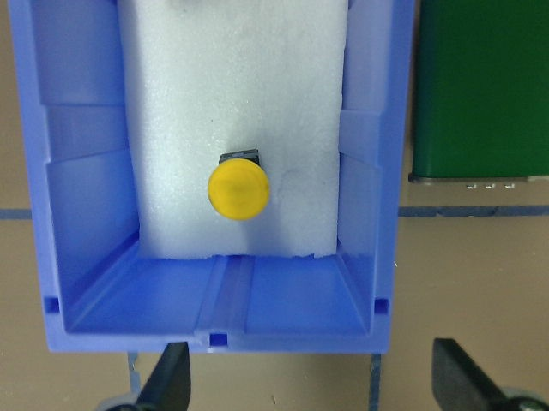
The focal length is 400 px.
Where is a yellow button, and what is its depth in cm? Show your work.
Location: (238, 183)
Edge pixels: (238, 158), (238, 219)
Size in the image = 219 - 158 = 61 px
Actual size ≈ 3.9 cm
Depth = focal length * actual size / size in the image = 400 * 3.9 / 61 = 25.6 cm
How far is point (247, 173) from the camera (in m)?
0.25
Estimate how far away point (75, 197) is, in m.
0.25
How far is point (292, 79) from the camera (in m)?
0.31
